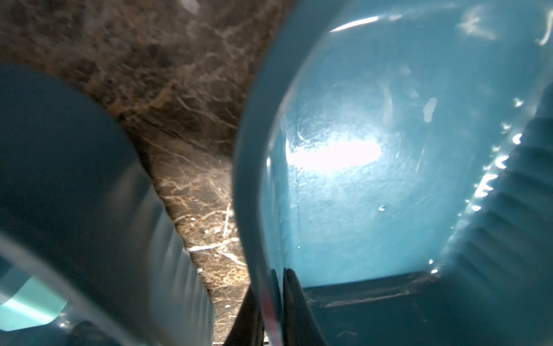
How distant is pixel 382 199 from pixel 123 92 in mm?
151

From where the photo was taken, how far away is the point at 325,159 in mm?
108

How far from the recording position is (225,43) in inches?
3.11

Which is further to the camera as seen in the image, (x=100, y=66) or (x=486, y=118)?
(x=486, y=118)

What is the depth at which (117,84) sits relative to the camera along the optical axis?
0.274 feet

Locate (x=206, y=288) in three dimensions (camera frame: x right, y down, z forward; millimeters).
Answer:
(-58, 98, 170)

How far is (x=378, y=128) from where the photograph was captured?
0.10 metres

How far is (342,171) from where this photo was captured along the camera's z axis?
11.3 cm

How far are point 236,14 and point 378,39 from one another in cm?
5.9

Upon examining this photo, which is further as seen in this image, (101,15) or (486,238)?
(486,238)

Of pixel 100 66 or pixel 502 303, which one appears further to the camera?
pixel 502 303

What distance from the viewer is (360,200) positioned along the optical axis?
0.409 feet

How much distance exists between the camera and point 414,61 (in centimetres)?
8.7

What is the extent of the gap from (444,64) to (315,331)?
4.61 inches

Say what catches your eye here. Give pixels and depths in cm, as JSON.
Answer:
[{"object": "tray", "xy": [335, 195], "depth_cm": 12.0}]

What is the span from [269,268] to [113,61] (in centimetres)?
9.9

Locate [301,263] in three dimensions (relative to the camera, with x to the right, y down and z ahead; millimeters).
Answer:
(23, 69, 149)

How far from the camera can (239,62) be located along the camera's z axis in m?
0.08
